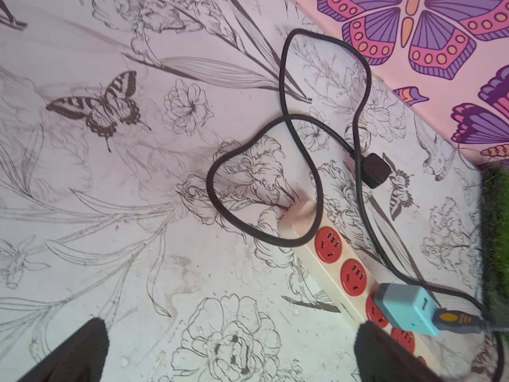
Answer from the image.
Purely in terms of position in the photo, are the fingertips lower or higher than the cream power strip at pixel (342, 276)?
The fingertips are lower in the photo.
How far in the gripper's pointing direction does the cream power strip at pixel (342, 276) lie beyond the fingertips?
Estimated 0.146 metres.
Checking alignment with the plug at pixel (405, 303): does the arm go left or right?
The plug at pixel (405, 303)? right.
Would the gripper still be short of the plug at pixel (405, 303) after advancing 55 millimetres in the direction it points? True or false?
True
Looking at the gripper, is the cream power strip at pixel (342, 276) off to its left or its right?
My answer: right.
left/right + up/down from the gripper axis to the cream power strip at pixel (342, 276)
It's 0.119 metres to the right and 0.115 metres down.
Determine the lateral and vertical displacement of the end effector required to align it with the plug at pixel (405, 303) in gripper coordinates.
Aligning the claw with the plug at pixel (405, 303) in the gripper's frame takes 0.167 metres to the right and 0.114 metres down.
